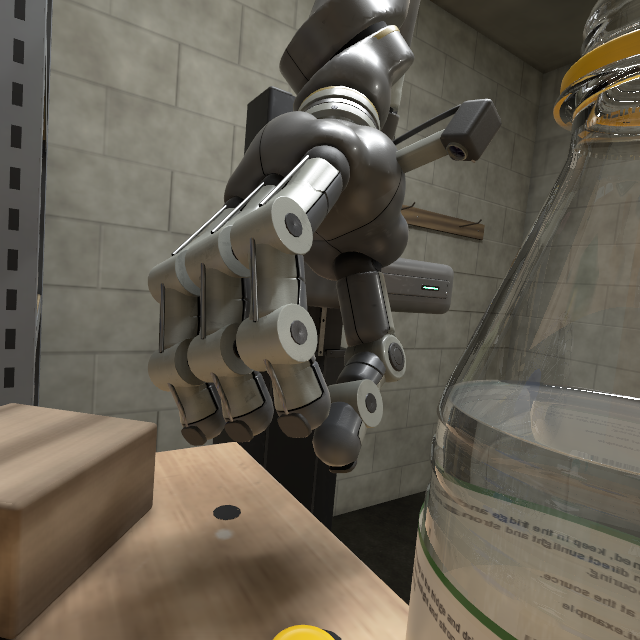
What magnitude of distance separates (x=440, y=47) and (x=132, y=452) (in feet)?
7.411

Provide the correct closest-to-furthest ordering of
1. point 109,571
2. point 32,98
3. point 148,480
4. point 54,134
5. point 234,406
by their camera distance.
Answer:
point 234,406 < point 109,571 < point 148,480 < point 32,98 < point 54,134

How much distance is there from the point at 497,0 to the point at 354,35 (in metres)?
2.099

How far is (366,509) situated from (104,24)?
2.109 meters

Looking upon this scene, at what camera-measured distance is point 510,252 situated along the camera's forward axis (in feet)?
7.912

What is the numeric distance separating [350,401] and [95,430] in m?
0.158

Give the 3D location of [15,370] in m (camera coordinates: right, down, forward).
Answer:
(-0.298, 0.049, 0.410)

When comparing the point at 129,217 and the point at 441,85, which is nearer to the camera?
the point at 129,217

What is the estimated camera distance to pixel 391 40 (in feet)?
0.971

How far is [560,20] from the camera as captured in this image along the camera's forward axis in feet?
6.326

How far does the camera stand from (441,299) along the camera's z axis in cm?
64.8

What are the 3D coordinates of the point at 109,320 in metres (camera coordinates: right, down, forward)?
(-0.663, 0.002, 1.319)

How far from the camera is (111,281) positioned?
51.55 inches

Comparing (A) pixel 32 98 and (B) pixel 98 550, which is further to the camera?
(A) pixel 32 98

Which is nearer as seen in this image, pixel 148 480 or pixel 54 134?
pixel 148 480

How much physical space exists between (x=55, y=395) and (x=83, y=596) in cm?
126.5

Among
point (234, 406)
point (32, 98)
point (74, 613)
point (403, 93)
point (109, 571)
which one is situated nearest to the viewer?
point (234, 406)

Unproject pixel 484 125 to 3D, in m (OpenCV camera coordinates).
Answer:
(0.081, -0.095, 0.205)

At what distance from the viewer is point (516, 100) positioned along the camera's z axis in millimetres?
2283

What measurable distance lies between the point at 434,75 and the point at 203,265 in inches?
85.24

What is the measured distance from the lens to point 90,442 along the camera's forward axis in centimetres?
23.6

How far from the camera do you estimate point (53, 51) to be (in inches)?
45.86

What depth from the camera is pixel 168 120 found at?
52.96 inches
